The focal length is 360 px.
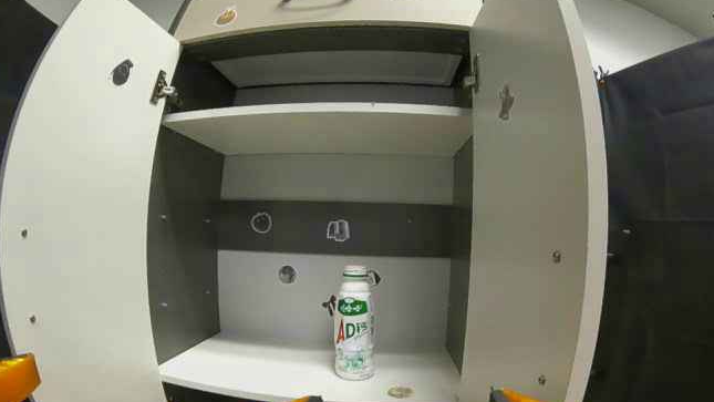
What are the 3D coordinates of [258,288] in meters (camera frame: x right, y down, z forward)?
(-0.220, 0.211, 0.736)

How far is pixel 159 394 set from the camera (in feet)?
1.372

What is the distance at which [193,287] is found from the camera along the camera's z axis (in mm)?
618

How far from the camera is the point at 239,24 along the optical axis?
1.587ft

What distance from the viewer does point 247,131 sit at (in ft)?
1.901

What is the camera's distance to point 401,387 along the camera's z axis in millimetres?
481

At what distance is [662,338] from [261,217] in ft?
3.891

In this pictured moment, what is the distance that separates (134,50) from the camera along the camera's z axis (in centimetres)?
37.0

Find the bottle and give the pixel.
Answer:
(355, 325)

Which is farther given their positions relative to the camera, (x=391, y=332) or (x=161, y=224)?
(x=391, y=332)

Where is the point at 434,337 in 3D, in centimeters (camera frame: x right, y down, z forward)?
(16.5, 33.5, 70.6)

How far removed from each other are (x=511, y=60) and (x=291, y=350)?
66.2 centimetres

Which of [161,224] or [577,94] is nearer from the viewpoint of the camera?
[577,94]

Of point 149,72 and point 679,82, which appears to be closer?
point 149,72

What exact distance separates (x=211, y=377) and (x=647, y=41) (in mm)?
2429

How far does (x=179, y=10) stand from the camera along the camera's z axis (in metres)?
0.493

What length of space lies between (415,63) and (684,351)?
1119 millimetres

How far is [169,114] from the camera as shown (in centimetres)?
49.8
